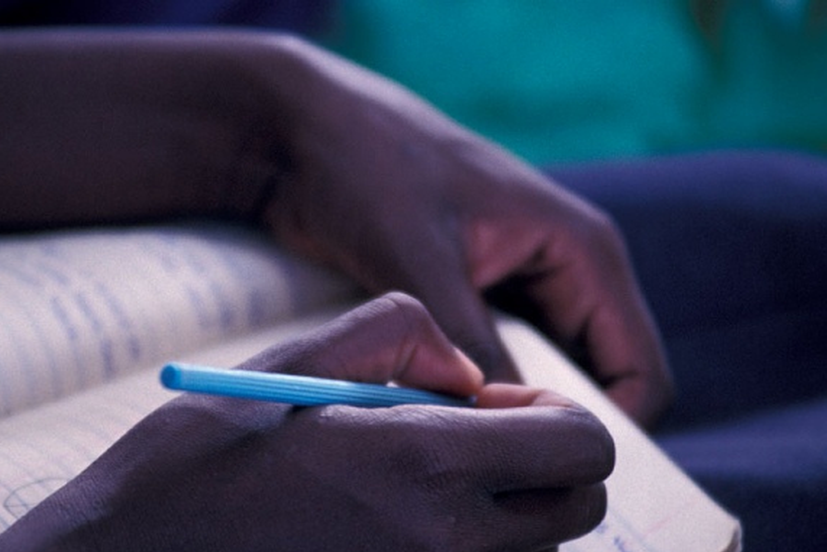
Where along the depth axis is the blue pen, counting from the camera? 433 millimeters
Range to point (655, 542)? 506 millimeters
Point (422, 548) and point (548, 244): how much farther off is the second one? 159 millimeters
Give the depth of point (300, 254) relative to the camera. 615 millimeters
